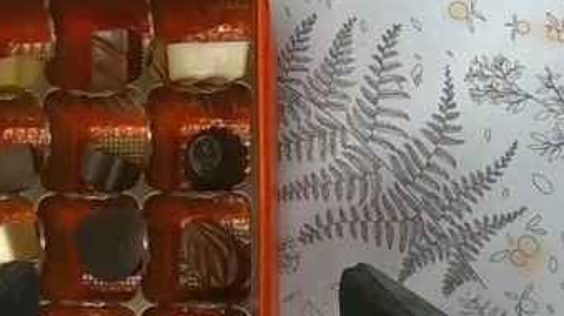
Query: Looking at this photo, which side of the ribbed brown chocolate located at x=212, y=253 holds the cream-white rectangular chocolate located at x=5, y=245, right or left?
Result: left
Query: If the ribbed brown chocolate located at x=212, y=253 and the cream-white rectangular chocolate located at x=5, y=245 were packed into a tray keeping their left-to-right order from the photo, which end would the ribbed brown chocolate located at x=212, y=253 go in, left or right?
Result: right
